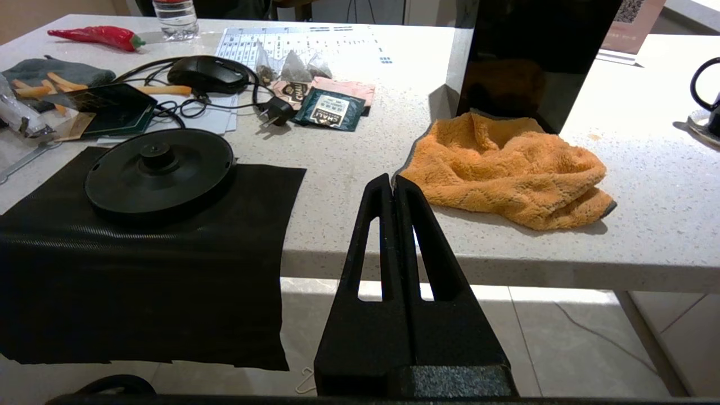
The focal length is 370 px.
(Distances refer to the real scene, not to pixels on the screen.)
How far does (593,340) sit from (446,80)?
42.65 inches

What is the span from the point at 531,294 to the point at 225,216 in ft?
4.075

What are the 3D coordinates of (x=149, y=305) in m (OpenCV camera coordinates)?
(-0.183, 0.087, 0.319)

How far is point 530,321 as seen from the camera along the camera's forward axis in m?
1.218

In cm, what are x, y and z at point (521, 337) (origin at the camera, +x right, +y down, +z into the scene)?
(52.2, 42.5, 118.1)

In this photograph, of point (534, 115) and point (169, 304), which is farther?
point (534, 115)

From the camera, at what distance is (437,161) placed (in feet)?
1.213

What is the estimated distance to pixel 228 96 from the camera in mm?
499

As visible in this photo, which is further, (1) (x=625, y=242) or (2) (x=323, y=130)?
(2) (x=323, y=130)

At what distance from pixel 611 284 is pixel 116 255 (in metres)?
0.419

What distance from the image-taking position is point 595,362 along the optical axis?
113.1 centimetres

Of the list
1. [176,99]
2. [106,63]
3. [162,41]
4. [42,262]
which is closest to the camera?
[42,262]

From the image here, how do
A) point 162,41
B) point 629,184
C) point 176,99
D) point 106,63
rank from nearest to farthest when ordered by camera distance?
1. point 629,184
2. point 176,99
3. point 106,63
4. point 162,41

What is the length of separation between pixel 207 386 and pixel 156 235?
2.987ft

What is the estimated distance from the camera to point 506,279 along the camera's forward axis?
0.313 meters

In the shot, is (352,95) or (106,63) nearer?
(352,95)

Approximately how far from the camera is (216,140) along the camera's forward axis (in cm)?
38.9

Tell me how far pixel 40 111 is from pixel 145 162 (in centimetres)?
25.1

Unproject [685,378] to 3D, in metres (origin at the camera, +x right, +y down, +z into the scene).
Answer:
(0.932, 0.495, 1.040)

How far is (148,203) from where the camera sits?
12.43 inches

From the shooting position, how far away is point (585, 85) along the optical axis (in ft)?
1.840

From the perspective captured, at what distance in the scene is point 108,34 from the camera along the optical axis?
62.4 cm

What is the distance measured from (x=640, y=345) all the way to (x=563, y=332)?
0.783 ft
